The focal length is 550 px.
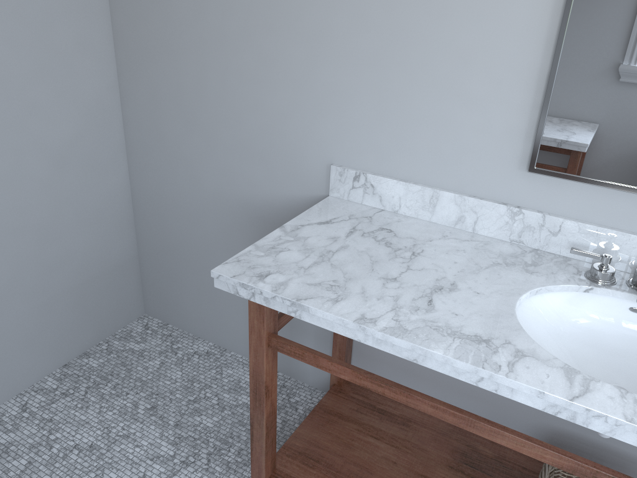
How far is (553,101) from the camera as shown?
1416 mm

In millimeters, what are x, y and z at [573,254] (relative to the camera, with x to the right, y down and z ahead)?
(713, 43, 1540)

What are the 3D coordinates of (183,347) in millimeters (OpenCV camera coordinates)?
(-610, 492, 2499)

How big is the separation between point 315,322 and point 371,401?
848 mm

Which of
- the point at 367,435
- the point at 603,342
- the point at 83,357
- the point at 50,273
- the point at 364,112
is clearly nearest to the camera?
the point at 603,342

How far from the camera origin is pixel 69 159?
212cm

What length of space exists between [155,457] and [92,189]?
1.07 m

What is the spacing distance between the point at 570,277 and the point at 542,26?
0.65 metres

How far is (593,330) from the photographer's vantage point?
4.69 feet

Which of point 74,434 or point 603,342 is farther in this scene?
point 74,434

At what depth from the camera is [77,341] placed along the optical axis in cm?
239

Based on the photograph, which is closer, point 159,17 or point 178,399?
point 159,17

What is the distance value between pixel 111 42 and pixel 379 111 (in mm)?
1150

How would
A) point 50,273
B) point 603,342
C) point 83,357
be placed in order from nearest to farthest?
point 603,342 < point 50,273 < point 83,357

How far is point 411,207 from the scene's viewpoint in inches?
68.6

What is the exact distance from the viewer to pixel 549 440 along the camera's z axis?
182 centimetres

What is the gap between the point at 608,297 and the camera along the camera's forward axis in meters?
1.42

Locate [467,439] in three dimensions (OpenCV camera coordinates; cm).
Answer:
(51, 68, 187)

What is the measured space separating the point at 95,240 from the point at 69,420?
0.72 m

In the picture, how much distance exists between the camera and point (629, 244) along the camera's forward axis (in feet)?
4.78

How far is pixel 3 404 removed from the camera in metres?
2.14

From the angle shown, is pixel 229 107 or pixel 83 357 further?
pixel 83 357

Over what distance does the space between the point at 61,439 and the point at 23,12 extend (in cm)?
148
